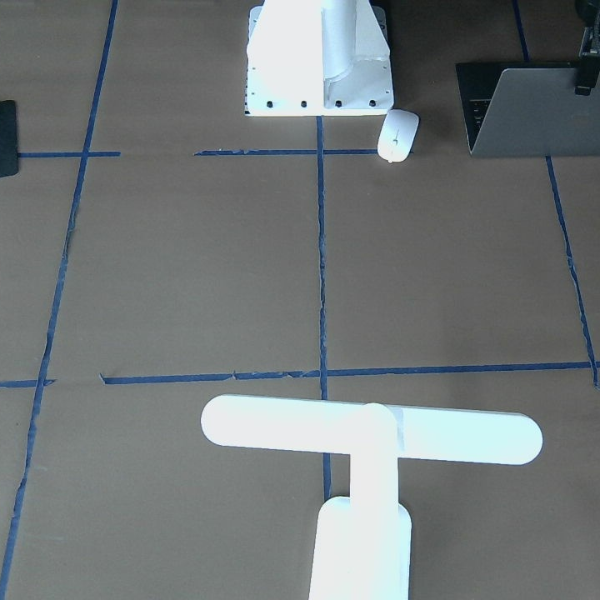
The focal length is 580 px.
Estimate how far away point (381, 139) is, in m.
0.99
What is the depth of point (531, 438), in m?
0.46
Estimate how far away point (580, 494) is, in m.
0.78
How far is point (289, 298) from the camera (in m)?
0.88
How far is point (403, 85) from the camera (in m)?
1.06
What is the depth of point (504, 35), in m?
1.13
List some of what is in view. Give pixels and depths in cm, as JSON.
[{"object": "white computer mouse", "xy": [397, 132], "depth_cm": 99.2}, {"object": "white desk lamp", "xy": [362, 543], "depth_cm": 42.3}]
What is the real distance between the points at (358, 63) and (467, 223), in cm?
37.3
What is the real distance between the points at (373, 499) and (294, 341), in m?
0.44
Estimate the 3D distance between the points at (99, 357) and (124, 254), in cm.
17.0
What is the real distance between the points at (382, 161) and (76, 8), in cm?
68.4
